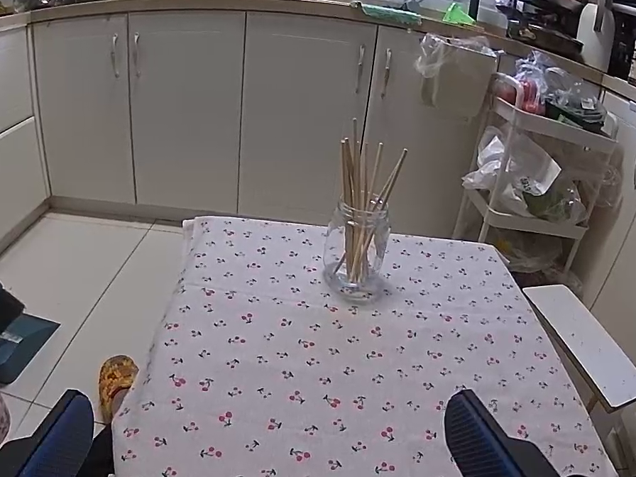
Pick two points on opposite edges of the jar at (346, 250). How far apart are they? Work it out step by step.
Physical size ≈ 8.7 cm
Edge pixels: (324, 247), (384, 255)
Size in pixels = sqrt((384 - 324)^2 + (255 - 247)^2) = 61 px
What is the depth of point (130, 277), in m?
1.30
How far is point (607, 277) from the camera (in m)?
0.98
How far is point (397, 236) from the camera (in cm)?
72.6
